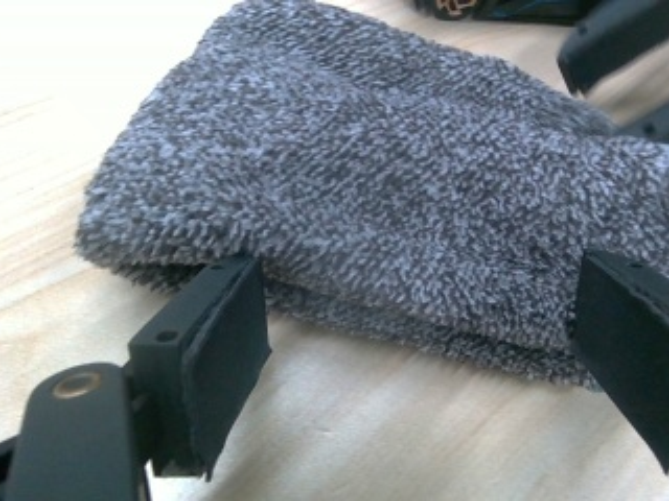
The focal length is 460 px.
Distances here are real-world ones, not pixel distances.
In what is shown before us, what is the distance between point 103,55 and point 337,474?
155 millimetres

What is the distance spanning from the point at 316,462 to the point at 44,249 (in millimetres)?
91

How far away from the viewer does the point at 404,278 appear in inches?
3.70

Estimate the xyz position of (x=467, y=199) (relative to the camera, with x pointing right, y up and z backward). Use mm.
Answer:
(29, 11, -96)

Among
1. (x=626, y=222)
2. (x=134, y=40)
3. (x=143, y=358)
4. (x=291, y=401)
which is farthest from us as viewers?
(x=134, y=40)

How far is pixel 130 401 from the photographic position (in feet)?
0.21

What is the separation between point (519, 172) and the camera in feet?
0.32

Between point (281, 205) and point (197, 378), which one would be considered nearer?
point (197, 378)

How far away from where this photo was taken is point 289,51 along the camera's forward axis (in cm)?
12.5

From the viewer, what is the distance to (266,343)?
0.318 ft

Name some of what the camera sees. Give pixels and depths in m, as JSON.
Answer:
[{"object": "folded cloth", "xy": [394, 188], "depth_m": 0.098}]

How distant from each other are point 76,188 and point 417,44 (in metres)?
0.11

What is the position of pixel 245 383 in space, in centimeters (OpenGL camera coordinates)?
(-1.6, -2.5, -8.6)

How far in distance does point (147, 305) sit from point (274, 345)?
0.03m

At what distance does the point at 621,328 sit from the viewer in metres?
0.07

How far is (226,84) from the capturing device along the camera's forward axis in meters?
0.11

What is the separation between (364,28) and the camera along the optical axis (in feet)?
0.41

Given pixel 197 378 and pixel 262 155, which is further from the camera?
pixel 262 155
